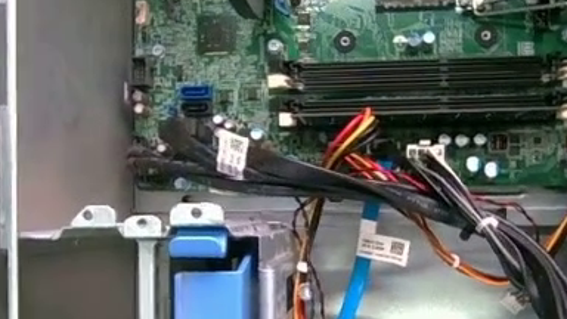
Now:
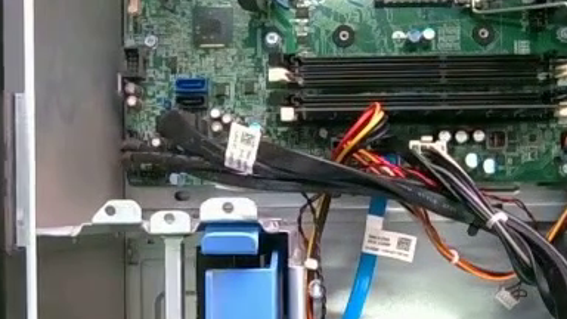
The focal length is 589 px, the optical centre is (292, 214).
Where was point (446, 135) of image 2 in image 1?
[446, 138]
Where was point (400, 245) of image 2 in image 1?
[394, 250]
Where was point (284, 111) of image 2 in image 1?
[282, 117]
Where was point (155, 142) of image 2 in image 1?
[161, 148]
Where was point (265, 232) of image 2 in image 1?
[232, 236]
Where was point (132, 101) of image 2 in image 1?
[139, 108]
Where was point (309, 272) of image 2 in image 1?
[301, 275]
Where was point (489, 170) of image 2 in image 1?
[491, 174]
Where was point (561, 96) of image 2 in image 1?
[565, 98]
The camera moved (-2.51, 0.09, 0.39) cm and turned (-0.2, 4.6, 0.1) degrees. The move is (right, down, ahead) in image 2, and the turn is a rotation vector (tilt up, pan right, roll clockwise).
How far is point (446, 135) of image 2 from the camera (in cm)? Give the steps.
Match in image 1: (446, 138)
Lens distortion: small
Without the rotation = (446, 138) rotated by (0.2, -4.6, -0.1) degrees = (396, 137)
Disparity in x = 396 − 446 = -50 px
Pixels from centre = 396 − 292 = 104 px
Depth = (focal length × move right − pixels from centre × move ahead) / disparity = (589 × (-2.51) − 104 × 0.39) / (-50) = (-1478.39 − 40.56) / (-50) = -1518.95 / (-50) = 30.4 cm
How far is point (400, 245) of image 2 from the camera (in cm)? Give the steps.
Match in image 1: (394, 250)
Lens distortion: small
Without the rotation = (394, 250) rotated by (0.2, -4.6, -0.1) degrees = (346, 247)
Disparity in x = 346 − 400 = -54 px
Pixels from centre = 346 − 292 = 54 px
Depth = (focal length × move right − pixels from centre × move ahead) / disparity = (589 × (-2.51) − 54 × 0.39) / (-54) = (-1478.39 − 21.06) / (-54) = -1499.45 / (-54) = 27.8 cm
